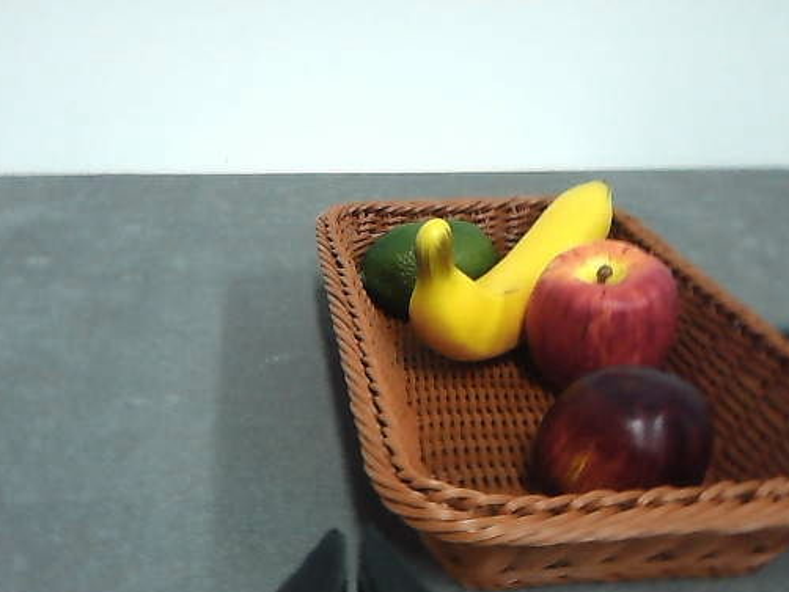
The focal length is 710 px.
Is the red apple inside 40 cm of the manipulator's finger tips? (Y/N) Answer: Y
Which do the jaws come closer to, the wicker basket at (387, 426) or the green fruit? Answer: wicker basket
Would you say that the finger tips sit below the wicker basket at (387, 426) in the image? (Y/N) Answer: Y
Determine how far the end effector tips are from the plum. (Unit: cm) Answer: 16.1
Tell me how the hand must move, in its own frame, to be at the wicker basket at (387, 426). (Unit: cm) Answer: right by 1.1, down by 3.3, forward by 12.5
